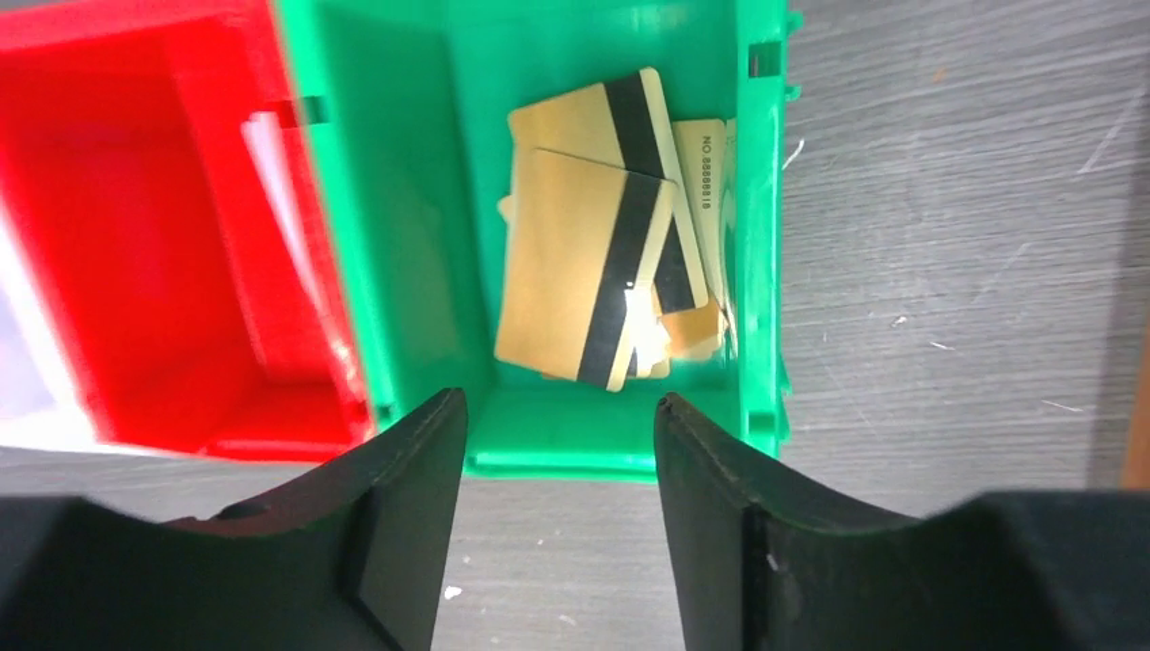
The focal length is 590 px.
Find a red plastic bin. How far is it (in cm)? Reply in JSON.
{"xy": [213, 360], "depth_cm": 25.5}
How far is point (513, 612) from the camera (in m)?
0.309
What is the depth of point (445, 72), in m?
0.210
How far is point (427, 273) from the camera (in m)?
0.197
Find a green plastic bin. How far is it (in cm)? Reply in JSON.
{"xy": [417, 71], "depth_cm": 19.0}
